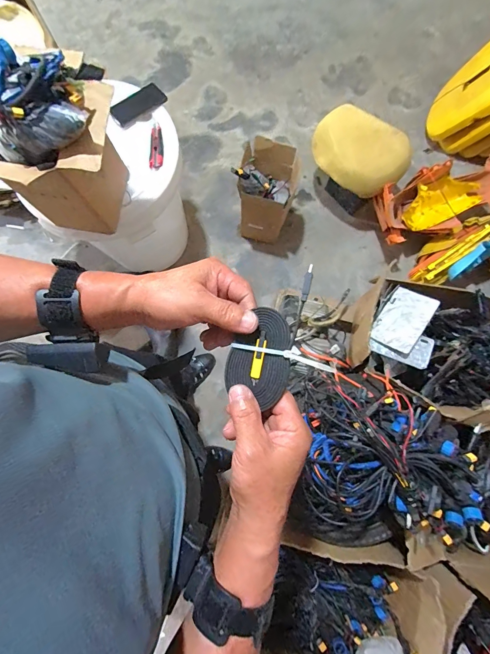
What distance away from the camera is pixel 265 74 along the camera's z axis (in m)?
1.556

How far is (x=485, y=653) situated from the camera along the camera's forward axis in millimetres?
771

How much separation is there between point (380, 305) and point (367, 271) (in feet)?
1.657

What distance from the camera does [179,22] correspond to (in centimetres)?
160.3

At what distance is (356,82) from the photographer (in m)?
1.487

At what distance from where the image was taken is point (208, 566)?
0.296 metres

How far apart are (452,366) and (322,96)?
4.421ft

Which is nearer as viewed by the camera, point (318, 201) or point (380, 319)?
point (380, 319)

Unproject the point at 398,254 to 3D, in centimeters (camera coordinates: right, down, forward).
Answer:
(65.2, -30.5, 139.7)

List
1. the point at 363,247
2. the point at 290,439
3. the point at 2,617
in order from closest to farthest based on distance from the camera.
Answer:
1. the point at 2,617
2. the point at 290,439
3. the point at 363,247

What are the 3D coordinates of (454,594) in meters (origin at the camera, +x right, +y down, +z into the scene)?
(0.485, 0.620, 0.773)

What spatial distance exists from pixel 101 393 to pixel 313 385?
59.4 centimetres

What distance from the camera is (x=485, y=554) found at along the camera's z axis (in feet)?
2.845

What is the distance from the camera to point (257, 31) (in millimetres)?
1591

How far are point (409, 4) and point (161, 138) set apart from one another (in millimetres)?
1670

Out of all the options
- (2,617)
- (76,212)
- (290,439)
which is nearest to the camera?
(2,617)

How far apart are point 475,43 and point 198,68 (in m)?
1.316

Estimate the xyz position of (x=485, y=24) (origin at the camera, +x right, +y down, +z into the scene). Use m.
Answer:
(1.132, -1.423, 1.543)

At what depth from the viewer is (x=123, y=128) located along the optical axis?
3.014ft

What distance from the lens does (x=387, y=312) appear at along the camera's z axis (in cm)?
96.0

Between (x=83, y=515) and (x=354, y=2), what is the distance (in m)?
2.174

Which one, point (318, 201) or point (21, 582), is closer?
point (21, 582)

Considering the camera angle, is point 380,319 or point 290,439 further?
point 380,319
